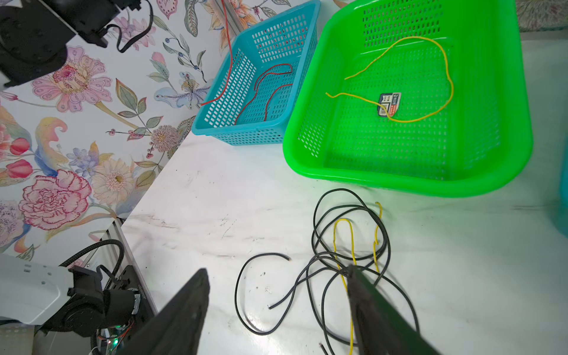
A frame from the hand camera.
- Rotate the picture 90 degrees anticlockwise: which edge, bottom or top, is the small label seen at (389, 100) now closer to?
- top
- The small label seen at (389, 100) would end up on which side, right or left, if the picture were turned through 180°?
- left
